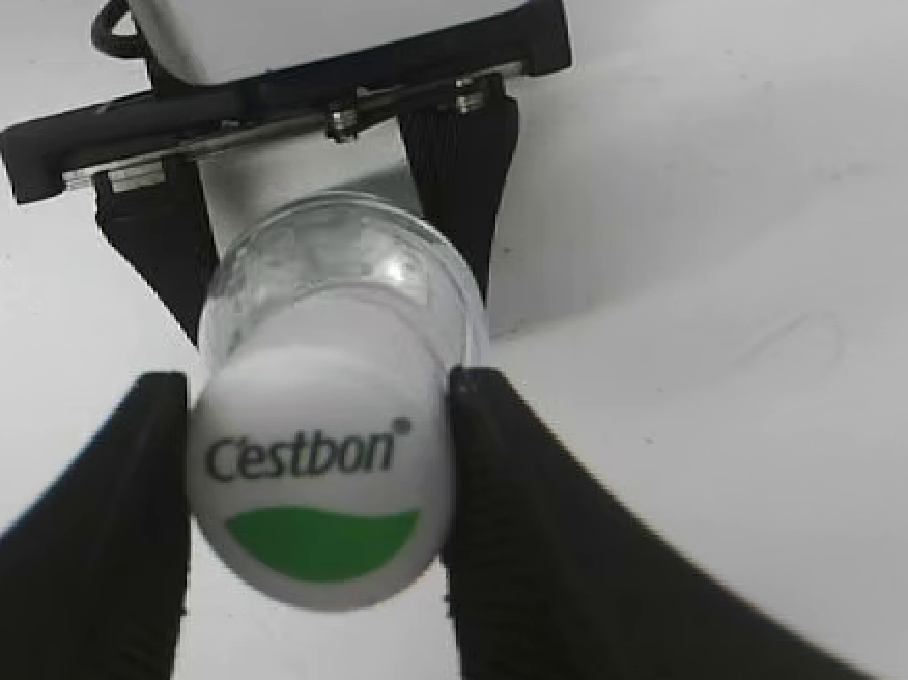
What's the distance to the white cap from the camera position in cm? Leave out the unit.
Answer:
10.7
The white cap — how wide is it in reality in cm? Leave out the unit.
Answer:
2.8
